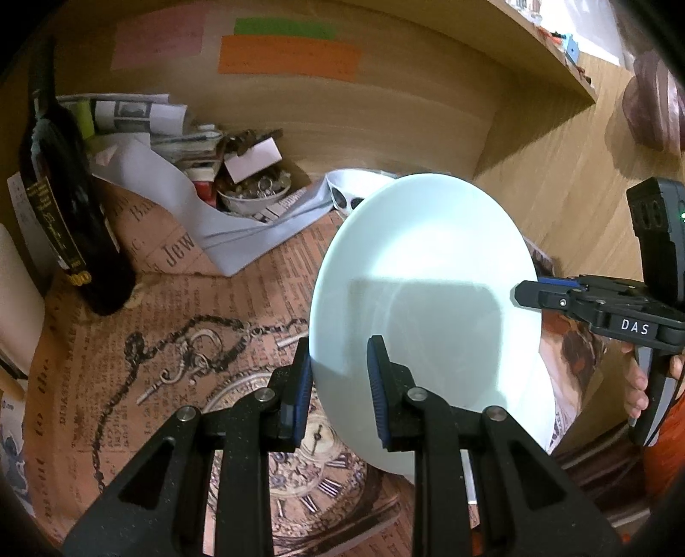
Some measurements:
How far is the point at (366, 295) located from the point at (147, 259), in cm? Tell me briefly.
Roughly 23.3 cm in a straight line.
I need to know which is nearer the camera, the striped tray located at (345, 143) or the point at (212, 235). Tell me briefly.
This image doesn't seem to have a striped tray in it.
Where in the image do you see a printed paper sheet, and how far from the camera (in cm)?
(172, 351), 18.1 cm
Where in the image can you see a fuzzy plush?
I can't spot any fuzzy plush.
